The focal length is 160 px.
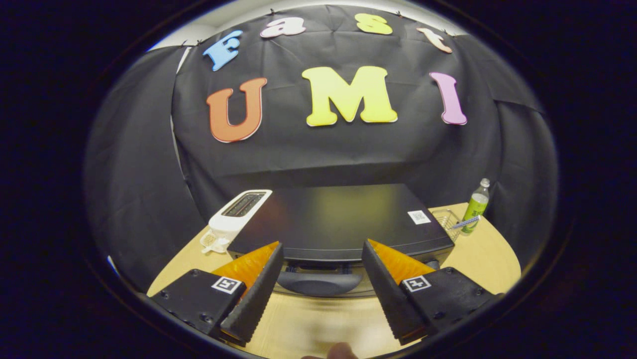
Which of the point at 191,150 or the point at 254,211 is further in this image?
the point at 191,150

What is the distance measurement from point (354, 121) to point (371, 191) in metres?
0.34

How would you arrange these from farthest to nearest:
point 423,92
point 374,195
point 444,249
point 423,92 > point 374,195 > point 444,249

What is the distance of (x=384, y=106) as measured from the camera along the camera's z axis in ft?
1.65

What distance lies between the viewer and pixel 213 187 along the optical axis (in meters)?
0.62

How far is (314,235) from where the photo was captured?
20.1cm

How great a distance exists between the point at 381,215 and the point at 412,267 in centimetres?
15.3

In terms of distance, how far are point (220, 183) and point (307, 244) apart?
60.4cm

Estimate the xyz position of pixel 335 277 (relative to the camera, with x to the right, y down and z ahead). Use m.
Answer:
(0.013, 0.115, 0.138)

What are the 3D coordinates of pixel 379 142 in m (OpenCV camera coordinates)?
(0.203, -0.160, 0.533)

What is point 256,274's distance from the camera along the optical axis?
0.08m

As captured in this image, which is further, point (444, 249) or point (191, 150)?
point (191, 150)

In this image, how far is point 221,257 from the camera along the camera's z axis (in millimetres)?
346

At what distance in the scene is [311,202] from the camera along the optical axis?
0.962 ft

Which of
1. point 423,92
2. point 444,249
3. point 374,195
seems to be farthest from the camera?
point 423,92

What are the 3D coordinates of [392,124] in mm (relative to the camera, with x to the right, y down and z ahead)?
(255, -240, 516)

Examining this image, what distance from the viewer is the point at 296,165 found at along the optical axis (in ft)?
1.84

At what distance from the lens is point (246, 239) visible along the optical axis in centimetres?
19.5

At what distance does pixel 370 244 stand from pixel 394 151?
0.50m

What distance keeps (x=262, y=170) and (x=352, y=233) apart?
0.48 meters

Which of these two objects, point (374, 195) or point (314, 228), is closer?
point (314, 228)

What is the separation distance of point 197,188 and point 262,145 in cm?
45.3

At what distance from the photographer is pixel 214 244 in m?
0.38
